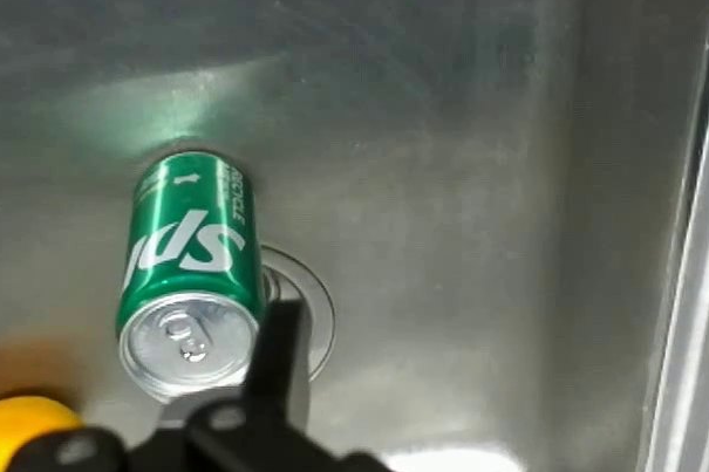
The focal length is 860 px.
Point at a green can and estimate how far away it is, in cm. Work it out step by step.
Pixel: (193, 278)
Opposite edges: (126, 268), (263, 288)
Apparent size = sqrt((263 - 126)**2 + (288 - 268)**2) = 138 px
Real size ~ 5.4 cm
Depth = focal length * real size / apparent size = 860 * 5.4 / 138 = 33.7 cm
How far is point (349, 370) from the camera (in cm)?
48.2
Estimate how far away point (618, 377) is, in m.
0.383
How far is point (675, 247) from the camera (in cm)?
31.3
